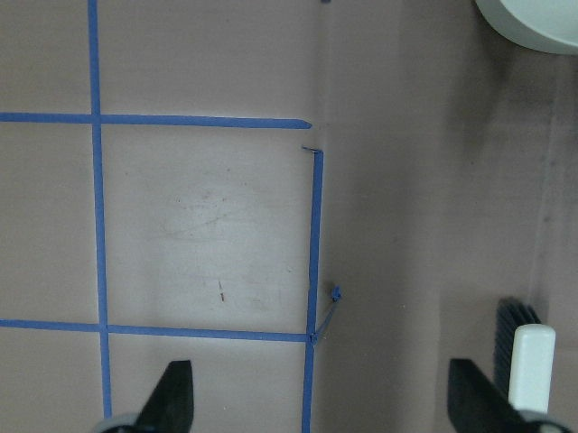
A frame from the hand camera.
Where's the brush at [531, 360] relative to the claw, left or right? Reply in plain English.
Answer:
Compared with the jaws, the brush at [531, 360] is off to the right.
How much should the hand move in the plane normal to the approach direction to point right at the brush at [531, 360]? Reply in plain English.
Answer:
To center the brush at [531, 360] on the tool axis, the gripper moves 0.223 m to the right and 0.111 m down.
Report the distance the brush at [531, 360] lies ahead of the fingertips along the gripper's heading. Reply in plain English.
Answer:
Moving straight along its axis, the tool tip reaches the level of the brush at [531, 360] after 0.243 m.
